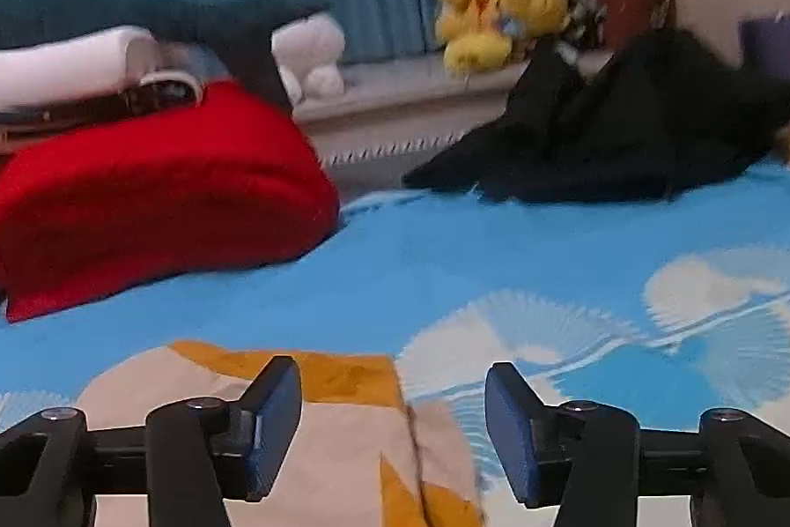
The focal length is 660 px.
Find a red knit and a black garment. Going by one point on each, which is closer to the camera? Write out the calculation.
Red knit: at (99, 211), depth ≈ 91.4 cm
Black garment: at (666, 119), depth ≈ 104.8 cm
Depths: 91.4 < 104.8
Closer: red knit
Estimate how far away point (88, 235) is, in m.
0.93
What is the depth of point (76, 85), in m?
0.96
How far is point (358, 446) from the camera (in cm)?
46.7
